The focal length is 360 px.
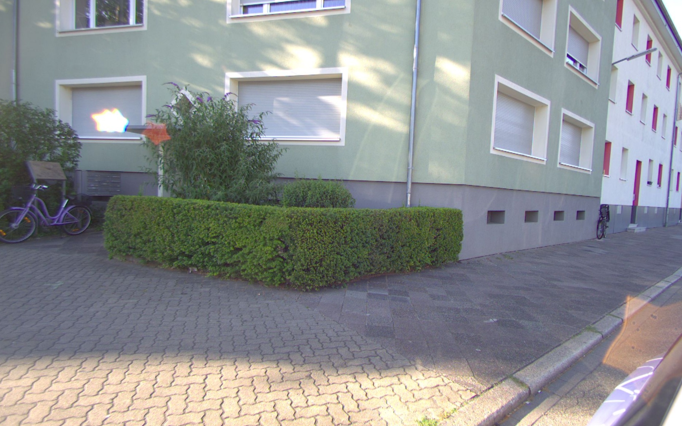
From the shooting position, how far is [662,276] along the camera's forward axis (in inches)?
296

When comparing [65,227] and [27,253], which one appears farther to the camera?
[65,227]

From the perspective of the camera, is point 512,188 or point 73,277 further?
point 512,188

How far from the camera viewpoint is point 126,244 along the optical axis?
564cm

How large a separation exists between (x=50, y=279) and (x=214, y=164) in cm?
272

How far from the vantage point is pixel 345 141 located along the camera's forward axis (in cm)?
823

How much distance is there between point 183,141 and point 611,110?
16389 mm

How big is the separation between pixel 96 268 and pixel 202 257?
1597 mm

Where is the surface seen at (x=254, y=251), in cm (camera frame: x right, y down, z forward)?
(-118, 51, 494)

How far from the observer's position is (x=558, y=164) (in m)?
10.7

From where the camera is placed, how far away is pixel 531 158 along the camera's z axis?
9566 millimetres

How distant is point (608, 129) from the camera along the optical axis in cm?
1352

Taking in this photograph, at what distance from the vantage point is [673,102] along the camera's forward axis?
889 inches

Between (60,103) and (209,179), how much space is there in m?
7.47

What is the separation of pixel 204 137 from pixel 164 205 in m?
1.28

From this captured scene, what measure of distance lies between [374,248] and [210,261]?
2462 mm

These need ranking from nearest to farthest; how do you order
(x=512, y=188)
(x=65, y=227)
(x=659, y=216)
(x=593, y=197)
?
(x=65, y=227), (x=512, y=188), (x=593, y=197), (x=659, y=216)

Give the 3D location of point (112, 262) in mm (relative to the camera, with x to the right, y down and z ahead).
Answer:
(-3596, 744, 5662)

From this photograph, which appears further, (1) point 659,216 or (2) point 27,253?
(1) point 659,216

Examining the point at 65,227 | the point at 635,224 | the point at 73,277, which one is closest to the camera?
the point at 73,277

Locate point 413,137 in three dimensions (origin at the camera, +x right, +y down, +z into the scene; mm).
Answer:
(1550, -1572, 7732)

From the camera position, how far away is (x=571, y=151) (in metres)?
12.2

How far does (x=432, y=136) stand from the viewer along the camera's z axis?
7.73 m
